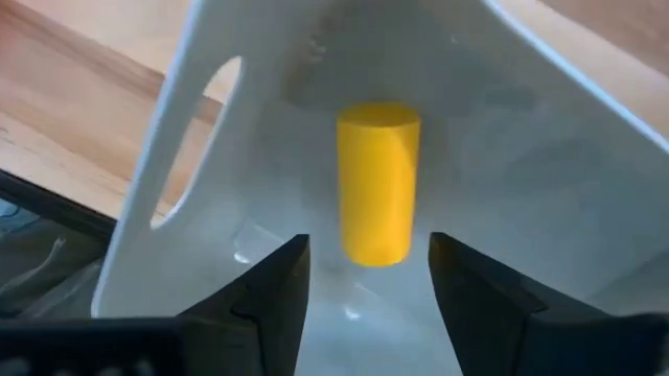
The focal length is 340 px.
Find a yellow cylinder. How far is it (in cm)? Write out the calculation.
Location: (377, 183)
Edge pixels: (378, 102), (378, 266)
Span in pixels = 266 - 102 = 164 px
Real span ≈ 6.6 cm
Depth = focal length * real span / span in pixels = 340 * 6.6 / 164 = 13.7 cm
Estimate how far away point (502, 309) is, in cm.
6.7
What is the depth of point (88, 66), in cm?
14.7
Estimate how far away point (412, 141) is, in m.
0.125
